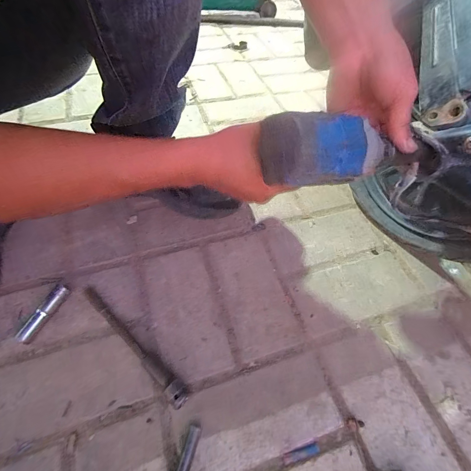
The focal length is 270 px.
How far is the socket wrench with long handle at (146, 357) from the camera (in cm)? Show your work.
Endpoints: (92, 286), (184, 403)
Actual size ~ 18.8 cm
Size in pixels = sqrt((184 - 92)**2 + (403 - 286)**2) = 149 px
Depth = focal length * actual size / size in pixels = 270 * 18.8 / 149 = 34.1 cm
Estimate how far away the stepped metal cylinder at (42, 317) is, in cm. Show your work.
Endpoints: (66, 285), (19, 342)
Actual size ~ 9.8 cm
Size in pixels = sqrt((66 - 19)**2 + (342 - 285)**2) = 74 px
Depth = focal length * actual size / size in pixels = 270 * 9.8 / 74 = 35.8 cm
